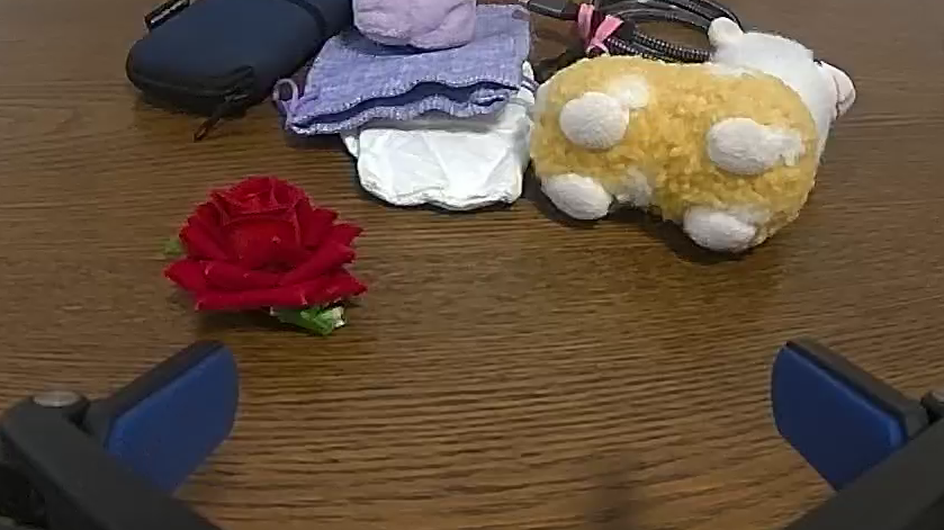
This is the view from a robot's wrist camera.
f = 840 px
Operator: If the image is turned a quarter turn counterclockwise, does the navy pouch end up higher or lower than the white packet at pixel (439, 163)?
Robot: Lower.
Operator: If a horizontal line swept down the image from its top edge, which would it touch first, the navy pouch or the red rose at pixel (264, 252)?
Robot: The navy pouch.
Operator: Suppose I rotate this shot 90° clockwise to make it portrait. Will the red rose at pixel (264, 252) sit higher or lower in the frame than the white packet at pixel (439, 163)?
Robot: Higher.
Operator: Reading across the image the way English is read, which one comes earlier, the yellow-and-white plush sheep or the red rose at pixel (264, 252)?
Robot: The red rose.
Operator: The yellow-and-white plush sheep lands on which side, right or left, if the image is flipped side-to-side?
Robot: Left.
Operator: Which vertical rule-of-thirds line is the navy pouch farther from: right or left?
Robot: Right.
